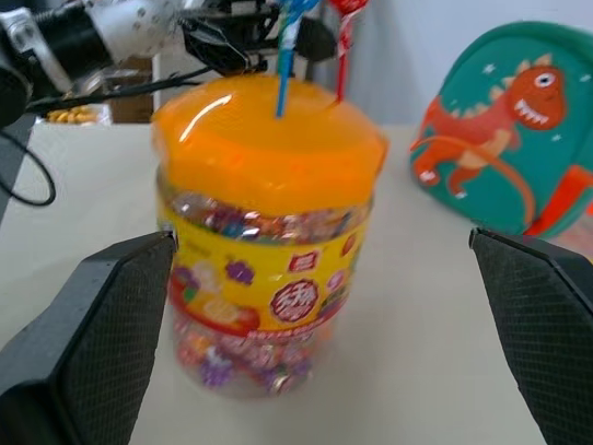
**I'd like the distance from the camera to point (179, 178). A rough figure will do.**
25 cm

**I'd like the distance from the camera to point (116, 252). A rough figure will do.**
8 cm

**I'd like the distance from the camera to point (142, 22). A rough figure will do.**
34 cm

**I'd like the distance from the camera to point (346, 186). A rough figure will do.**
24 cm

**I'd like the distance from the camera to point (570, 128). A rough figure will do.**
54 cm

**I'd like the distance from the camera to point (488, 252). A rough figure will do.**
10 cm

